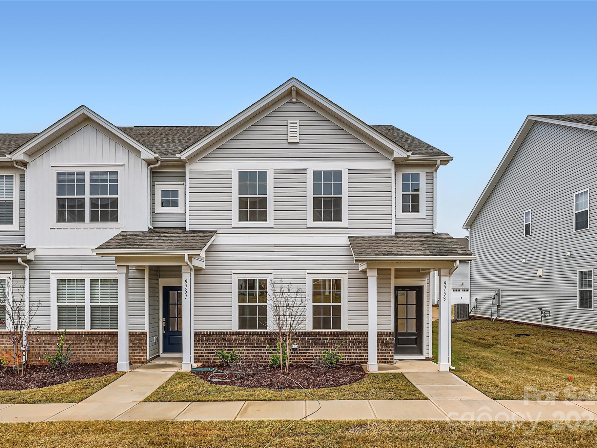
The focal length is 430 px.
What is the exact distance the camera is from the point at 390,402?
8.37m

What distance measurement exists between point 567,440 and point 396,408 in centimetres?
271

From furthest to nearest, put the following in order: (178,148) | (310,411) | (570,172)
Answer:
(570,172) → (178,148) → (310,411)

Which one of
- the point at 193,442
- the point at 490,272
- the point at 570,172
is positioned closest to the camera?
the point at 193,442

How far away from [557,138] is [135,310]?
713 inches

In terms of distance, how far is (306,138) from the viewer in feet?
41.0

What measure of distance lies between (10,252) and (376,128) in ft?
39.6

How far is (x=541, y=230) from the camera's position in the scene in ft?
65.0

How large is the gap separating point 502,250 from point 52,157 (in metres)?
21.7

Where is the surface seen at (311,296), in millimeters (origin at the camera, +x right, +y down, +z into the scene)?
(364, 2054, 12151)

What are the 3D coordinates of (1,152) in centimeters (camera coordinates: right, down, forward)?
(-894, -215, 1283)

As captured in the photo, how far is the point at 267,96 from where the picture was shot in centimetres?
1215

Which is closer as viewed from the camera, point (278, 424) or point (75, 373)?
point (278, 424)

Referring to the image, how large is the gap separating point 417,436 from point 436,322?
18.6 meters

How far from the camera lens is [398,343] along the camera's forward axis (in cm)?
1296

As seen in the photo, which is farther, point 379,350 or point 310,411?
point 379,350

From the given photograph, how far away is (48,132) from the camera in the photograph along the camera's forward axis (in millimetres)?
12041

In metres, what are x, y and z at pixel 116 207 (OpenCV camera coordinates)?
(-5.28, -0.48, 12.37)

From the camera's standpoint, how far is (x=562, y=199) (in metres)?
18.4

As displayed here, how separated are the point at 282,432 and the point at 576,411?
5475mm

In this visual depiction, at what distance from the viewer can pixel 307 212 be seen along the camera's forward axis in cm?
1240

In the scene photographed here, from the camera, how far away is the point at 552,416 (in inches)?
298

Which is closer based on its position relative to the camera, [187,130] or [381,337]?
[381,337]
